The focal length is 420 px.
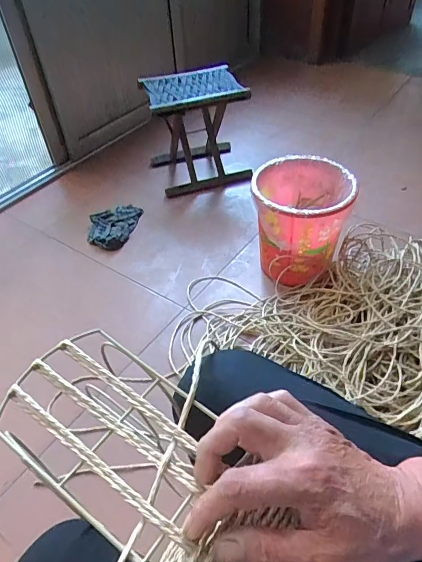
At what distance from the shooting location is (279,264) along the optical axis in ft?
3.482

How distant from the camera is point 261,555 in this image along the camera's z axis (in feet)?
0.862

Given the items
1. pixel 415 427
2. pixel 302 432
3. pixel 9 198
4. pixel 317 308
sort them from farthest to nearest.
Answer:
pixel 9 198, pixel 317 308, pixel 415 427, pixel 302 432

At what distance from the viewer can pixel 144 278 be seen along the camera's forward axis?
3.788ft

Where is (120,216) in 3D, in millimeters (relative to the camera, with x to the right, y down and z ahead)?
(-280, -197, 1296)

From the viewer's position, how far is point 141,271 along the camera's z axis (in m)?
1.169

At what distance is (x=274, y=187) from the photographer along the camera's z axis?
1117 mm

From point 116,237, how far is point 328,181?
23.89 inches

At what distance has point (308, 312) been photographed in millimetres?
983

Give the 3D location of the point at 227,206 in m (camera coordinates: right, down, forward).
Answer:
(0.052, -0.240, 1.365)

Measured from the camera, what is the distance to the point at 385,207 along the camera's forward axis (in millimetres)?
1467

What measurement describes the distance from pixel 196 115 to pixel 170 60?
1.307 feet

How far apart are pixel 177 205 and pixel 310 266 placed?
52.5cm

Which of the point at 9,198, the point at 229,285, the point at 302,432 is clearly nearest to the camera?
the point at 302,432

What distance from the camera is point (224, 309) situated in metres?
1.062

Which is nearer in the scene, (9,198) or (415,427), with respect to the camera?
(415,427)

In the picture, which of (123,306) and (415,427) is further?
(123,306)

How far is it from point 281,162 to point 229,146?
48.8 cm

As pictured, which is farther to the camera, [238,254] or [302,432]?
[238,254]

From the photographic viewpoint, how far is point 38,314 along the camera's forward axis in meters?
1.052

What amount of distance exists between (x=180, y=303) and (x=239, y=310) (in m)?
0.154

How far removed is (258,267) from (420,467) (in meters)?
0.877

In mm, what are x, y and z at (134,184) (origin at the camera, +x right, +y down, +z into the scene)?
(-259, -325, 1425)
